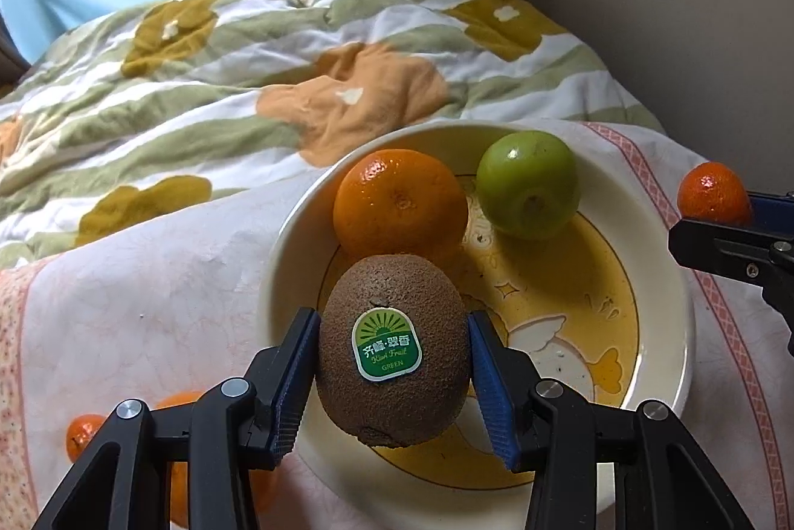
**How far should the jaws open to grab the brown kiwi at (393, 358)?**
4.2 centimeters

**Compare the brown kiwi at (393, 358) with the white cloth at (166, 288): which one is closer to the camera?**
the brown kiwi

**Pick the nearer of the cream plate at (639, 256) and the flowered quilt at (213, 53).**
the cream plate

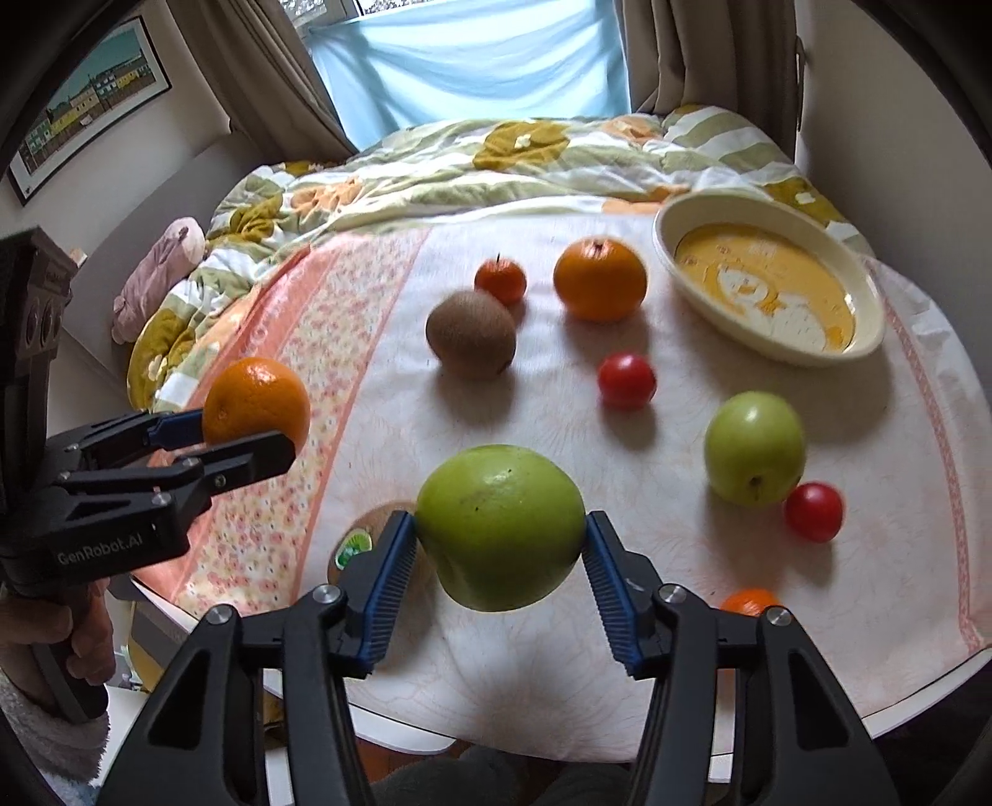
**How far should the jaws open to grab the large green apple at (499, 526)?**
4.8 centimeters

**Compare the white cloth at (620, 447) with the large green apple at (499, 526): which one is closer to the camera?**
the large green apple

